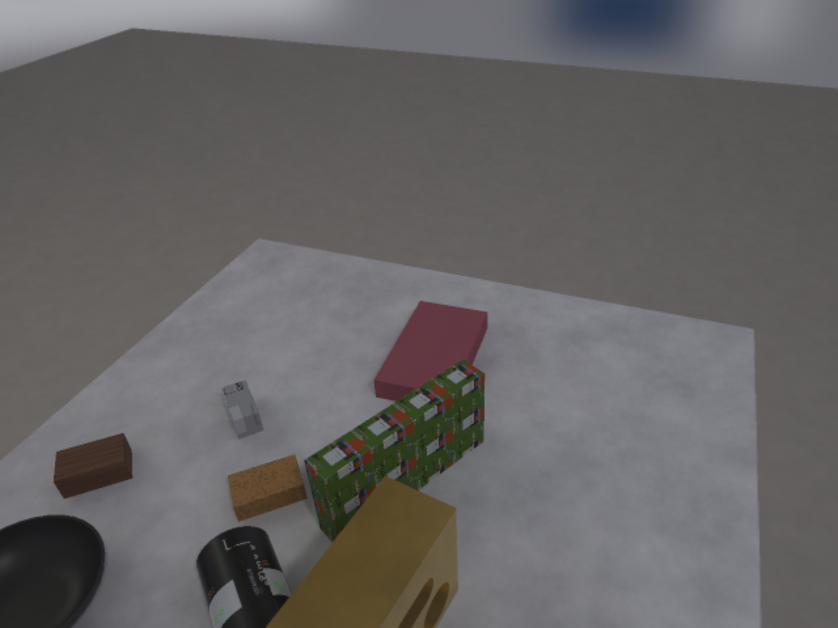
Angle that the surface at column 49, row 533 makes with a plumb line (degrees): 35 degrees
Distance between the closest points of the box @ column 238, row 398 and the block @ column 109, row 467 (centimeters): 11.1 cm
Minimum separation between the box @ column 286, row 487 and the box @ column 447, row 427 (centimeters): 4.1 cm
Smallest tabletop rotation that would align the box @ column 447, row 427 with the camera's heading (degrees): 52 degrees
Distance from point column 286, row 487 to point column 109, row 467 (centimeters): 19.5 cm
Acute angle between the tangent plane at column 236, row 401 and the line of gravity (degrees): 90 degrees
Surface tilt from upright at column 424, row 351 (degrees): 90 degrees
